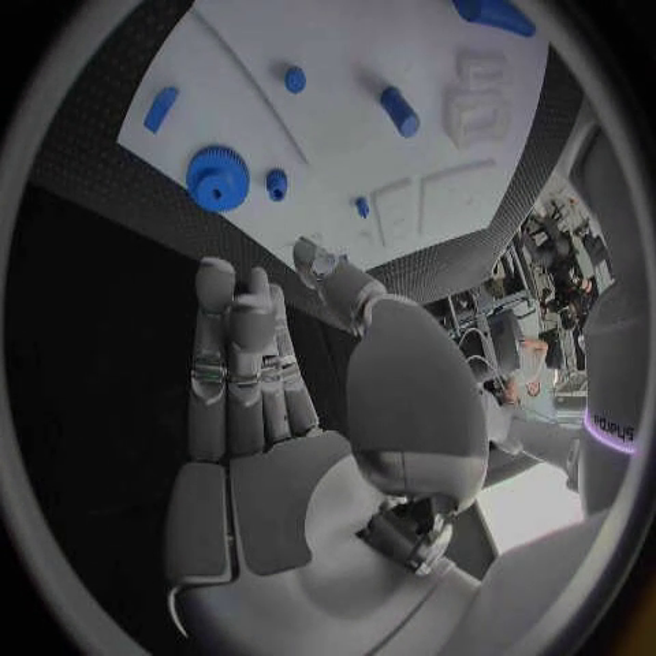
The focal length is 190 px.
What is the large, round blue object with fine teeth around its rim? It is a gear.
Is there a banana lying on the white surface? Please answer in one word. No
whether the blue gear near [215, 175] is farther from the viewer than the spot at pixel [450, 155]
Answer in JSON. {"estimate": false}
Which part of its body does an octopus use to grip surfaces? An octopus grips surfaces with the suckers on its arms.
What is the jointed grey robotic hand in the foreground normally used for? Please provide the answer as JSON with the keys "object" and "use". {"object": "robotic hand", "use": "grasping and manipulating objects"}
